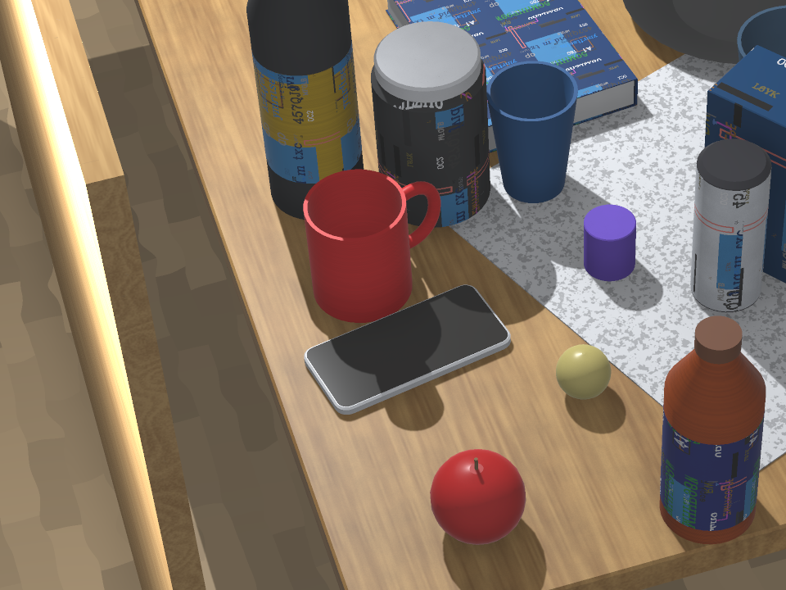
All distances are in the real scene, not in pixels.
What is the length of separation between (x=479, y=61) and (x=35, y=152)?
1.870ft

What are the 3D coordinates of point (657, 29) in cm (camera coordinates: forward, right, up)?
(191.2, 22.2, 22.3)

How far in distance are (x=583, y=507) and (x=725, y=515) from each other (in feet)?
0.342

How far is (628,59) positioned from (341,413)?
1.470 feet

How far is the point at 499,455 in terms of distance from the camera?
155.8 centimetres

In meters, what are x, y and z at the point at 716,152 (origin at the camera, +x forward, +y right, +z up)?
(1.630, 0.231, 0.102)

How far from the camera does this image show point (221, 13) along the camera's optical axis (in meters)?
1.987

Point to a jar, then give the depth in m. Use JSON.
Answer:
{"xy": [433, 117], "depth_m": 1.694}

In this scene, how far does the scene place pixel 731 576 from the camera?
233.3cm

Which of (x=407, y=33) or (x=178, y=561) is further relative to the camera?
(x=407, y=33)

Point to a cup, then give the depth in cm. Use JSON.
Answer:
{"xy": [532, 127], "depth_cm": 172.6}

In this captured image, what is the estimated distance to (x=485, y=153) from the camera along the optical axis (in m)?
1.757

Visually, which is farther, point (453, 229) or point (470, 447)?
point (453, 229)

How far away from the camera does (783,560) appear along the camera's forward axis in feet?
7.687

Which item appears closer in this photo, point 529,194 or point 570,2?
point 529,194

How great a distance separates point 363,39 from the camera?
6.400 feet

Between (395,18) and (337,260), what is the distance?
1.166 ft

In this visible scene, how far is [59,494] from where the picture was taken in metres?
2.460

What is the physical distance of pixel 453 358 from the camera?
5.509 ft
